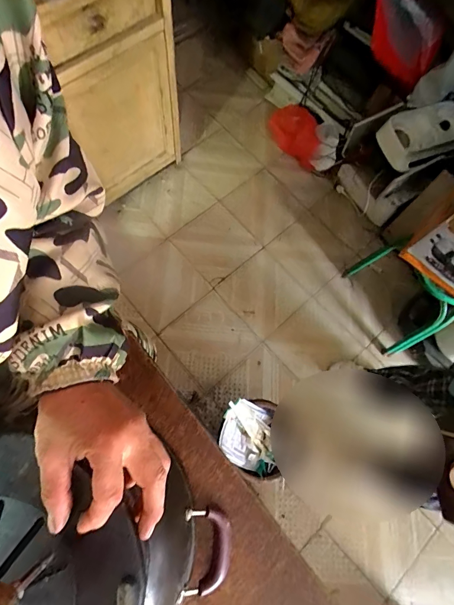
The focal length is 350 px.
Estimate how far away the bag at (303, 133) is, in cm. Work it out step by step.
Edges: (269, 117), (335, 162)
Physical span ≈ 30.3 cm
Span in the image = √((335 − 269)² + (162 − 117)²) = 80 px
Distance from the camera = focal length × physical span / span in the image = 350 × 30.3 / 80 = 132.6 cm
